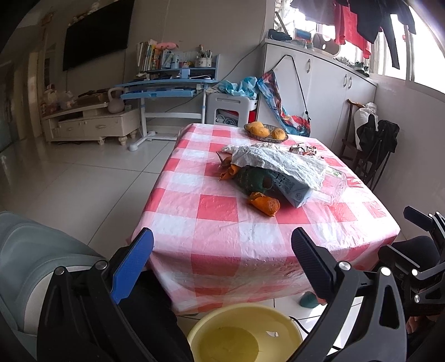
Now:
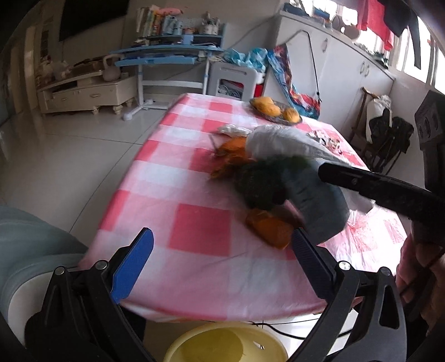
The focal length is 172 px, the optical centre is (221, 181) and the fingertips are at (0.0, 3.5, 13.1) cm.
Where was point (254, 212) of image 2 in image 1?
[252, 195]
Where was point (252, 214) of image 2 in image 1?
[250, 196]
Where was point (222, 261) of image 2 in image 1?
[233, 224]
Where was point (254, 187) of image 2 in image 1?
[250, 180]
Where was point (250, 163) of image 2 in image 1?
[246, 167]
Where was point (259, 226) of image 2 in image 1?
[256, 203]
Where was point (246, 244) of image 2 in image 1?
[248, 215]
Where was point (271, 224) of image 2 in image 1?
[264, 200]
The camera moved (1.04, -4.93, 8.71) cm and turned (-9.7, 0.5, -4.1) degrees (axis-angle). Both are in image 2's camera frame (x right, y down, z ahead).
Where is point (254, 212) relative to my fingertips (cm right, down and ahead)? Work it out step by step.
In image 1: (252, 195)
Lens distortion: small
With the camera's turn undone = (252, 195) rotated by (9.7, -0.5, 4.1) degrees = (250, 168)
Shift in y = 168 - 212 = -44 px
Pixels from centre = 168 - 181 = -13 px
Depth = (focal length × move down - pixels from centre × move ahead) / shift = (172 × (-4.93) - (-13) × 8.71) / (-44) = (-847.96 - (-113.23)) / (-44) = -734.73 / (-44) = 16.7 cm
Right of the camera ≈ 3.4 cm
Down from the camera ≈ 3.2 cm
Offset = (right, down, depth) - fingertips = (3.4, 3.2, 16.7) - (0.0, 3.5, 13.1) = (3.4, -0.3, 3.6) cm
Between the fingers? no
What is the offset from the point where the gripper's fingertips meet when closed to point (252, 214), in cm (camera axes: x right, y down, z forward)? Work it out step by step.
In image 1: (250, 196)
Lens distortion: small
With the camera's turn undone = (250, 196) rotated by (9.7, -0.5, 4.1) degrees = (248, 169)
Shift in y = 169 - 214 = -45 px
Pixels from centre = 169 - 181 = -12 px
Depth = (focal length × move down - pixels from centre × move ahead) / shift = (172 × (-4.93) - (-12) × 8.71) / (-45) = (-847.96 - (-104.52)) / (-45) = -743.44 / (-45) = 16.5 cm
Right of the camera ≈ 3.1 cm
Down from the camera ≈ 3.3 cm
Offset = (right, down, depth) - fingertips = (3.1, 3.3, 16.5) - (0.0, 3.5, 13.1) = (3.1, -0.2, 3.4) cm
Between the fingers? no
